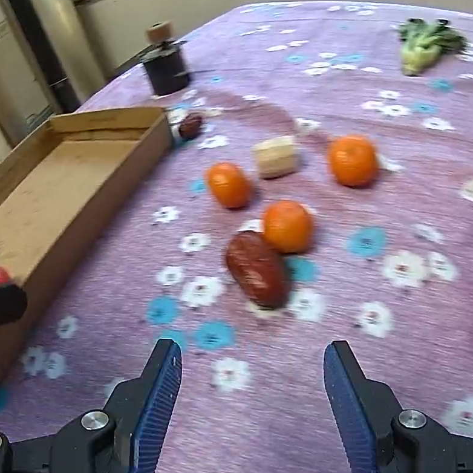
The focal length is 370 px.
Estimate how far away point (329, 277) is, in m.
0.21
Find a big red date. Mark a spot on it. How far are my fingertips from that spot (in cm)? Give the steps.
Where the fingertips would meet: pixel (253, 355), depth ≈ 12.9 cm
Big red date: pixel (255, 270), depth ≈ 20.3 cm
Ahead = object depth - fingertip depth = 20.3 - 12.9 = 7.4 cm
Right of the fingertips ≈ 0.2 cm
Down from the fingertips ≈ -2.7 cm
Distance = sqrt(ahead^2 + right^2 + down^2) = sqrt(7.4^2 + 0.2^2 + (-2.7)^2) = 7.9 cm
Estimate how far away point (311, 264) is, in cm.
22.2
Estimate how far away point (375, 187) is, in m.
0.25
